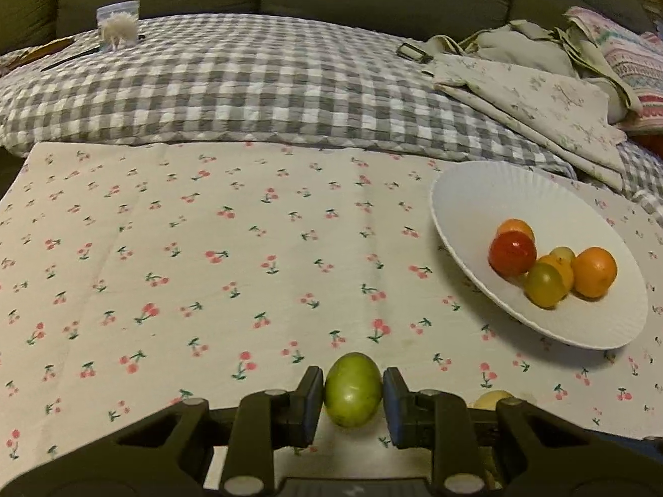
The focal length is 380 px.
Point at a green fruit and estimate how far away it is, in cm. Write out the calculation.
Pixel: (354, 377)
Opposite edges: (352, 353), (352, 427)
Span in pixels = 427 - 353 = 74 px
True span ≈ 3.2 cm
Distance = focal length · true span / span in pixels = 380 · 3.2 / 74 = 16.4 cm
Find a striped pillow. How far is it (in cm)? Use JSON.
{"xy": [630, 57], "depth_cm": 46.4}
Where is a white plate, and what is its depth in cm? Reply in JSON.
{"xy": [474, 198], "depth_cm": 31.3}
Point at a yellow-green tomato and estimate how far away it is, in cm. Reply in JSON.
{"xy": [544, 286], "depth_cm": 24.4}
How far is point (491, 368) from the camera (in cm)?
23.3
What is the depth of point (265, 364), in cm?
21.0
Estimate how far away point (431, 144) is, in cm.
37.7
